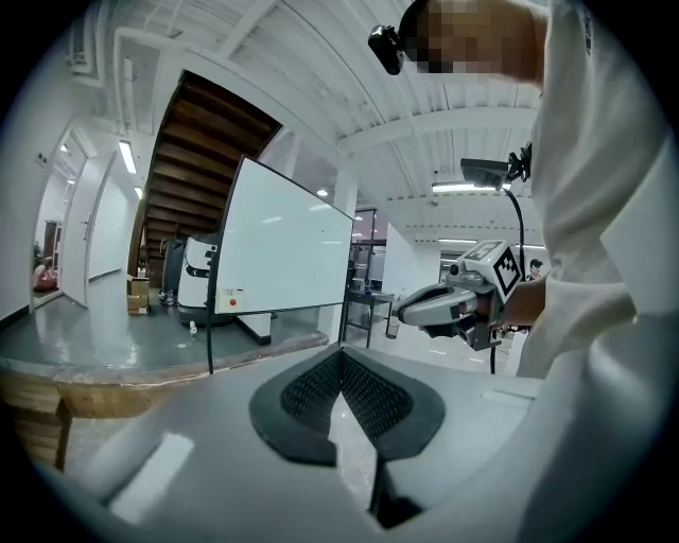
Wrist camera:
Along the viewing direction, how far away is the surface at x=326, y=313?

2084 mm, roughly.

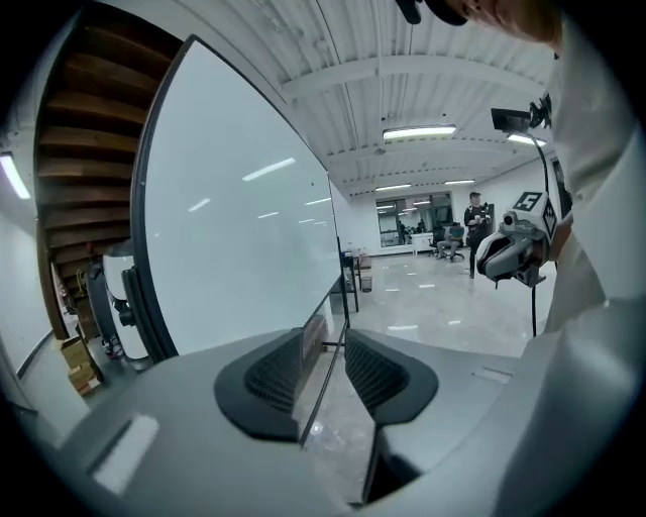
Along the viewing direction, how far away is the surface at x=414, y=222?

4745 mm, roughly.

